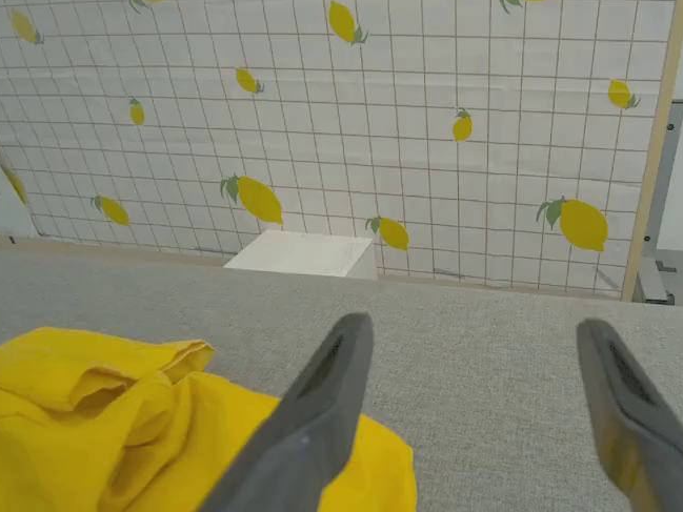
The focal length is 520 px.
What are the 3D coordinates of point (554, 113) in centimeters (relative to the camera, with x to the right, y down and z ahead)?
(31.1, -21.4, 73.0)

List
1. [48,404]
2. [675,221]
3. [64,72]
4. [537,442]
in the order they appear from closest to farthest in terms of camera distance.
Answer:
1. [48,404]
2. [537,442]
3. [675,221]
4. [64,72]

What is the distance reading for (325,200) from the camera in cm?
96.2

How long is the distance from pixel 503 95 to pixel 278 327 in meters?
0.555

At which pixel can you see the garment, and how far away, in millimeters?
[45,475], 184 millimeters

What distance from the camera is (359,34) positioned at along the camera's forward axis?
0.798 meters

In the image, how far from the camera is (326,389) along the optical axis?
3.34 inches

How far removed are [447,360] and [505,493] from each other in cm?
10.1

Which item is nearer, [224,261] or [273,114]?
[273,114]

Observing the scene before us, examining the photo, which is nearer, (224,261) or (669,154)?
(669,154)

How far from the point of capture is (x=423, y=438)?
0.255m

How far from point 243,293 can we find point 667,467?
0.378 meters

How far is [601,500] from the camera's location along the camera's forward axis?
0.206 m

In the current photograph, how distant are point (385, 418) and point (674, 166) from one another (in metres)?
0.854

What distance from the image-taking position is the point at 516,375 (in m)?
0.287

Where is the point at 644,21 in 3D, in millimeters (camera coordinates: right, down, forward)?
(395, -314, 629)

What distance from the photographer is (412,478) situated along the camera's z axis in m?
0.225

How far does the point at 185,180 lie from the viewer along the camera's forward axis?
1.061 meters
